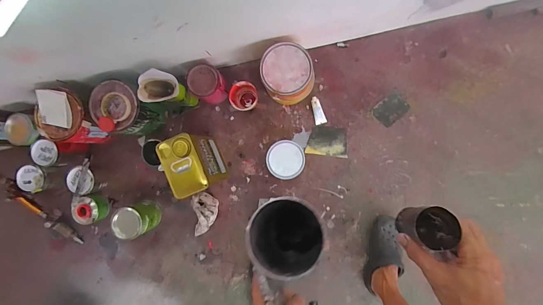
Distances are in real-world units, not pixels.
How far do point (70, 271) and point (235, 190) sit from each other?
73.9 cm

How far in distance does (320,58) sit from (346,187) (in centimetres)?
46.3

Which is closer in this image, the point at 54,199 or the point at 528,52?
the point at 528,52

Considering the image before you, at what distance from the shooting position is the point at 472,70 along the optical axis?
97.7 centimetres

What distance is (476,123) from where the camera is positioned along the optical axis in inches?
38.41

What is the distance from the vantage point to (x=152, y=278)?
42.64 inches

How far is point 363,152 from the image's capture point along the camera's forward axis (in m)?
1.001

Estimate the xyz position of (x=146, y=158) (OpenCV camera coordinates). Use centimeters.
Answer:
(-44.9, 2.3, 102.6)

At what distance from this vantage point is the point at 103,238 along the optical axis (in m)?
1.113

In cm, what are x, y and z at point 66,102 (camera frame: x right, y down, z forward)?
(-64.3, -15.7, 89.5)

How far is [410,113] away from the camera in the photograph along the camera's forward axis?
991 mm

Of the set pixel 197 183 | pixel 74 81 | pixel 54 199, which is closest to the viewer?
pixel 197 183

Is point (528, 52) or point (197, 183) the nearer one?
point (197, 183)

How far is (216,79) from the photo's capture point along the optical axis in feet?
3.039

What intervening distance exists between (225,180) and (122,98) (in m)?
0.431

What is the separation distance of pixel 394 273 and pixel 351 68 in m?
0.693

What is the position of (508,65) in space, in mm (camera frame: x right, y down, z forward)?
(805, -297, 966)

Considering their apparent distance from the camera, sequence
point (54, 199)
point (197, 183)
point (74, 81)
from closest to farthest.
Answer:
point (197, 183) < point (74, 81) < point (54, 199)

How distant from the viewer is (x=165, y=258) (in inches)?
42.40

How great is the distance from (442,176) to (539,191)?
0.312 metres

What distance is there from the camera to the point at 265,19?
1004mm

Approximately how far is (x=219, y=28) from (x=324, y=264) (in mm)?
923

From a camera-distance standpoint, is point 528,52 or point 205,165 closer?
point 205,165
